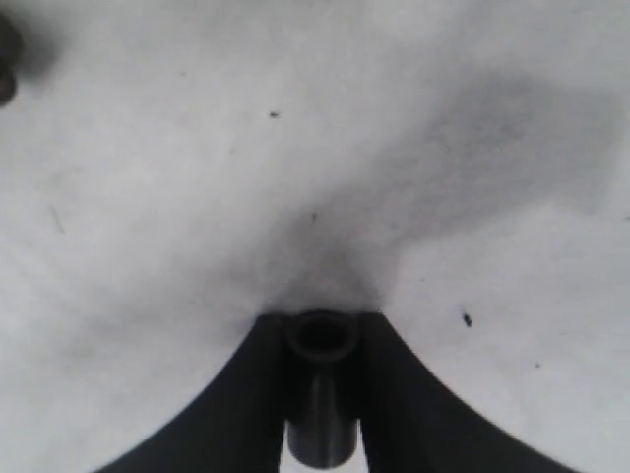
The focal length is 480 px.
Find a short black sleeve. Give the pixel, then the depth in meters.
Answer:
(321, 394), 0.102 meters

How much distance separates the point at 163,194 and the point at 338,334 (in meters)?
0.049

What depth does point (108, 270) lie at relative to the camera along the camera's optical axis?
4.23 inches

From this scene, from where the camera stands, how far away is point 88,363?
117mm

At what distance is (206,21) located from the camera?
0.291ft

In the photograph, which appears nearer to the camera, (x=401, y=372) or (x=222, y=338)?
(x=401, y=372)

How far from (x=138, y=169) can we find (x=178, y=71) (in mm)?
22

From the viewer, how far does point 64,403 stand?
0.399 feet

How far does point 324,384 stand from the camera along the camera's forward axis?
100 mm

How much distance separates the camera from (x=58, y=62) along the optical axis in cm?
8.8

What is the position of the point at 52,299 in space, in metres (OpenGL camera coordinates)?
(-0.058, -0.018, -0.109)

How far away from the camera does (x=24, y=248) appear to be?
102 mm

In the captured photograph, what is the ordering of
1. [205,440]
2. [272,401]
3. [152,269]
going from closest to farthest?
1. [205,440]
2. [272,401]
3. [152,269]

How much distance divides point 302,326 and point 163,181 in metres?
0.043

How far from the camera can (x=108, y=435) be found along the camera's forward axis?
5.07 inches

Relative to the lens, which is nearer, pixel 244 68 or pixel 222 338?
pixel 244 68

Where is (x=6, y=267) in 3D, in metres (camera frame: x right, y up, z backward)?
(-0.066, -0.011, -0.105)

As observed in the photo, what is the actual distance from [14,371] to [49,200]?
0.154 feet
